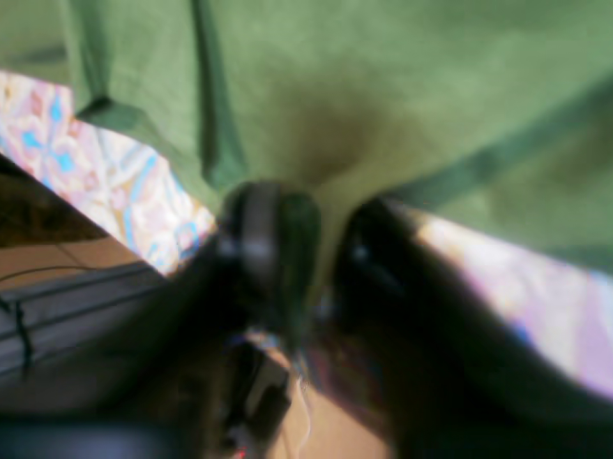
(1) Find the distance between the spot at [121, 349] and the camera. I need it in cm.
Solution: 5.8 cm
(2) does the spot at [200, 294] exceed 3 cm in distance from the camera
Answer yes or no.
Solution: yes
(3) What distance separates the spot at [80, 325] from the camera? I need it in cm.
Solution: 22.6 cm
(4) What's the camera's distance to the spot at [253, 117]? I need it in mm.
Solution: 107 mm
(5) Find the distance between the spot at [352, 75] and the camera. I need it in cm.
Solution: 9.1 cm
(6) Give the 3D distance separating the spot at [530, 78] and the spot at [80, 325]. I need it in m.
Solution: 0.265 m
